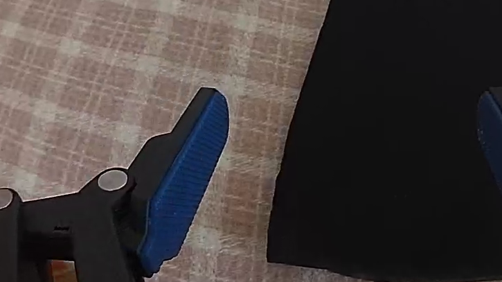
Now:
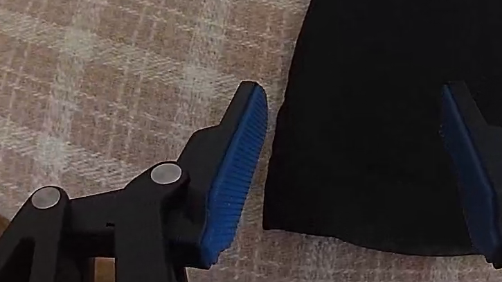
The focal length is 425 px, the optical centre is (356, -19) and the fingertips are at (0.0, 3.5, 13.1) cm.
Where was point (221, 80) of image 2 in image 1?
[234, 157]
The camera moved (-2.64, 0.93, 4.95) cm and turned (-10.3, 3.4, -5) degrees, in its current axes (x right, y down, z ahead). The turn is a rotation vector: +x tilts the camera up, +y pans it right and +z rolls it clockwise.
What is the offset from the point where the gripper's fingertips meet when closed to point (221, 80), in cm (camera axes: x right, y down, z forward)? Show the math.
Match in image 1: (234, 157)
Lens distortion: too large to triangulate
Depth by eye ≈ 13.9 cm
Right of the camera ≈ -4.7 cm
Down from the camera ≈ 3.4 cm
From the fingertips = (right, down, depth) − fingertips = (-4.7, 3.4, 13.9) − (0.0, 3.5, 13.1) = (-4.7, -0.1, 0.8) cm
Would closing now pinch that exact spot? maybe
